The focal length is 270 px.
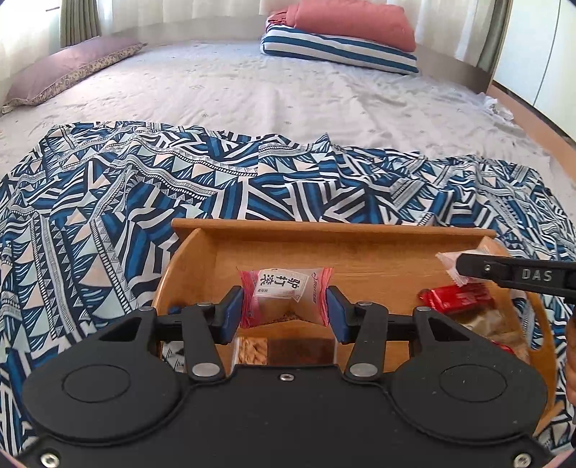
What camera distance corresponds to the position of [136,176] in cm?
27.7

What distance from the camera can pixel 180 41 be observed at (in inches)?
41.76

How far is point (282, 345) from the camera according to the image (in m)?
0.17

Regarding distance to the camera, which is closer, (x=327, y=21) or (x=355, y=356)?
(x=355, y=356)

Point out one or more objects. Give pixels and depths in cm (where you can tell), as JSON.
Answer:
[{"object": "brown snack bar", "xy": [284, 352], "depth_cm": 16.2}, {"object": "grey bed sheet", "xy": [252, 90], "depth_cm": 54.8}, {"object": "red packet", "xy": [455, 298], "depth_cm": 19.8}, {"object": "mauve pillow", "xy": [68, 68]}, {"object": "wooden tray", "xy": [324, 230], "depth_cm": 24.1}]

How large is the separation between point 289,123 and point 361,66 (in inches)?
27.02

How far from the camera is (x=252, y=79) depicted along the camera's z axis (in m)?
0.61

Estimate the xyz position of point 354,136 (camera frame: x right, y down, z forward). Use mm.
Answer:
(113, -152, 426)

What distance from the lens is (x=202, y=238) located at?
0.22 meters

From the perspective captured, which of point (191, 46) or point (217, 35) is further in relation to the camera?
point (217, 35)

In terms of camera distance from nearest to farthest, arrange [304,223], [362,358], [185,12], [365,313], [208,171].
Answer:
[362,358] → [365,313] → [304,223] → [208,171] → [185,12]

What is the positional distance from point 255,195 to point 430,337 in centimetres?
24.2

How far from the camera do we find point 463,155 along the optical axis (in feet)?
1.50

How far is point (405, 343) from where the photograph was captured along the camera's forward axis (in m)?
0.19

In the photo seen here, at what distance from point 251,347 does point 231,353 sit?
16 mm

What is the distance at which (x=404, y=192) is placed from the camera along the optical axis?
0.32 metres

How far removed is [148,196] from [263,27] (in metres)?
1.23

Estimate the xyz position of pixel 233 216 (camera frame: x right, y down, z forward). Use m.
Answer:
(-0.055, -0.010, 0.272)
